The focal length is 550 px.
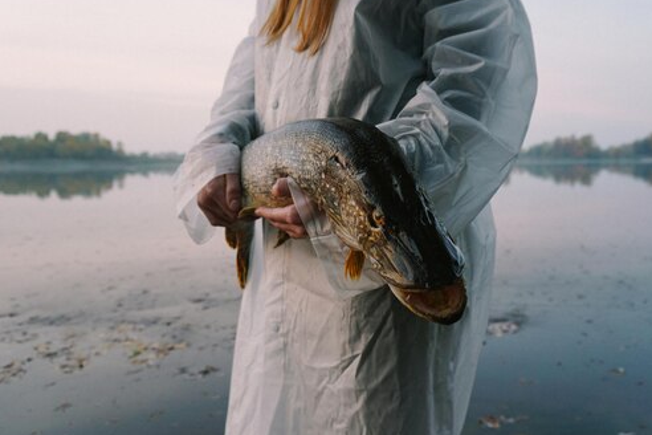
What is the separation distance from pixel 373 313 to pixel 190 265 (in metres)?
8.98

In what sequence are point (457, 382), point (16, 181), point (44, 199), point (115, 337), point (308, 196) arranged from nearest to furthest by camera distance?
point (308, 196)
point (457, 382)
point (115, 337)
point (44, 199)
point (16, 181)

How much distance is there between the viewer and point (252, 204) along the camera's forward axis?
1960mm

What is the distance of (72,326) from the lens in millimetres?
6820

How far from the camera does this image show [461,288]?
123cm

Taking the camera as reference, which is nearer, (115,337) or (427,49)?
(427,49)

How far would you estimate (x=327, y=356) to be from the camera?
176 centimetres

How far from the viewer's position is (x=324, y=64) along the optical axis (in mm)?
1736

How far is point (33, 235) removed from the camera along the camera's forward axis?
46.6ft

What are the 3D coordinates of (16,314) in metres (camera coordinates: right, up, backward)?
(-4.08, -1.28, -7.43)

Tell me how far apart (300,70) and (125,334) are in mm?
5510

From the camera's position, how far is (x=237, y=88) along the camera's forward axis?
91.2 inches

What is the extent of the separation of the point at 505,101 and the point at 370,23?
47cm

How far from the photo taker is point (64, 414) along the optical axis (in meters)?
4.64

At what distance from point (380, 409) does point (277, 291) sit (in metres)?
0.53

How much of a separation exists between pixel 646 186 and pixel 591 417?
32.2m

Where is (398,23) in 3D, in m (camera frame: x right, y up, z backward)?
(0.22, 0.60, -1.68)

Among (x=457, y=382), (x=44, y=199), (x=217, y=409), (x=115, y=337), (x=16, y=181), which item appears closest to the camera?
(x=457, y=382)

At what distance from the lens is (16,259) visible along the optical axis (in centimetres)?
1121

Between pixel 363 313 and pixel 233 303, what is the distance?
623 cm

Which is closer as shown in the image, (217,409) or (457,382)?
(457,382)

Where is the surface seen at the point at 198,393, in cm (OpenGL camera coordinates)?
(-113, -155, -496)

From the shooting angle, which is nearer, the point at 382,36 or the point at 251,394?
the point at 382,36
